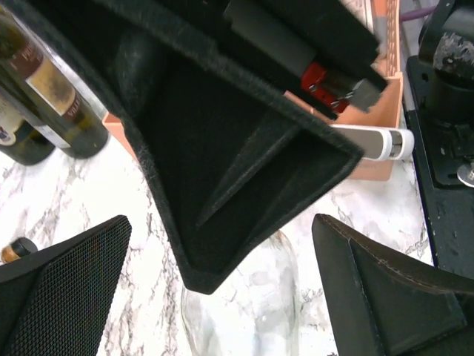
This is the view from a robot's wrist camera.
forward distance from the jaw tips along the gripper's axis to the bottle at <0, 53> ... 9.9 in
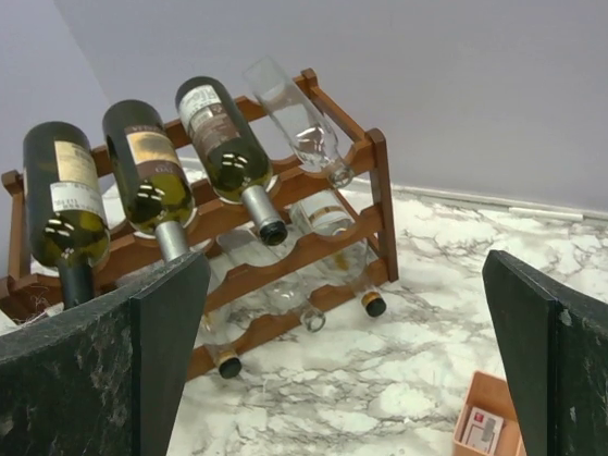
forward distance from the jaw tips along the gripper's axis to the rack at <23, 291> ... 5.6 in
